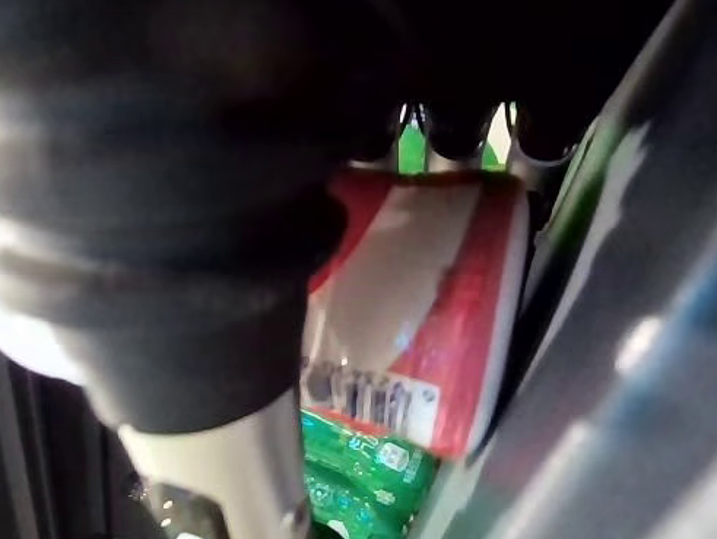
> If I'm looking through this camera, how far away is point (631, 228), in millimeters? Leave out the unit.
67
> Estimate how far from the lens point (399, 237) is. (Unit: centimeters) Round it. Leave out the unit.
10
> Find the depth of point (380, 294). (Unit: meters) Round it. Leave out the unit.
0.09
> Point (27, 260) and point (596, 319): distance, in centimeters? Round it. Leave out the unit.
7
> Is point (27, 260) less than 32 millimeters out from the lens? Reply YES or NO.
NO
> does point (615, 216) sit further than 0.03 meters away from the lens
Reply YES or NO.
YES
